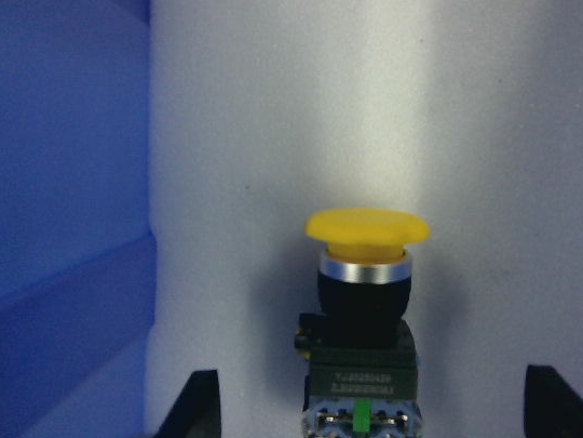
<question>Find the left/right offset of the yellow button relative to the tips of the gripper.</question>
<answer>0.3 centimetres left</answer>
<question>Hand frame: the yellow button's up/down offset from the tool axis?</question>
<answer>4.9 centimetres up</answer>
